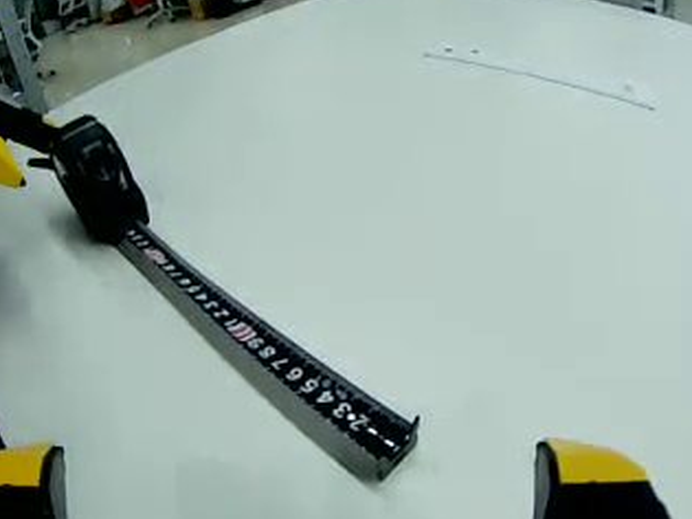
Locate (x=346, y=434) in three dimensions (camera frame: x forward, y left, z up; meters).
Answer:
(0.184, -0.001, -0.072)

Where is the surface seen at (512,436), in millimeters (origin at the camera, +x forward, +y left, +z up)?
(186, -75, -78)

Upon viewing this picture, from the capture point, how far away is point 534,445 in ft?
0.59

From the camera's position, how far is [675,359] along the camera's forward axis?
0.651 ft

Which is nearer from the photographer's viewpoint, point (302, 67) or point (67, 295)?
point (67, 295)

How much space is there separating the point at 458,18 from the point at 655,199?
0.52m

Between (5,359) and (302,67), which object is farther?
(302,67)

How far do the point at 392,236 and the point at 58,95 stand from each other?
3.66m

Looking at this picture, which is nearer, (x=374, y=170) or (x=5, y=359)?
(x=5, y=359)

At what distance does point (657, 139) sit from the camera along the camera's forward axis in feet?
1.17

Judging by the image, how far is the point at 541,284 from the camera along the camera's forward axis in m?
0.25

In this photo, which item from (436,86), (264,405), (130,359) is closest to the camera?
(264,405)

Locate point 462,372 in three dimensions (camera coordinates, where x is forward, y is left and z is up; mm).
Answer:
(215, -56, -55)

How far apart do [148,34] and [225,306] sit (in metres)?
4.66

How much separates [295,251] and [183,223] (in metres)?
0.10

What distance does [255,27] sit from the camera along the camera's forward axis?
0.75 m

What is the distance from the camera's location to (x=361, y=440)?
0.589ft

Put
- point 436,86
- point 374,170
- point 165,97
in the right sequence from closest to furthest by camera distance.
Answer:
point 374,170 → point 436,86 → point 165,97

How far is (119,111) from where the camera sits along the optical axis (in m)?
0.53

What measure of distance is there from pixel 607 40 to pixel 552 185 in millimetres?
457

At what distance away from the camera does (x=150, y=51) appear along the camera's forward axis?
331.8cm

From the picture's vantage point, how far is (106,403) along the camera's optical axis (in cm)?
21.3

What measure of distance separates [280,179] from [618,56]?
0.52 metres
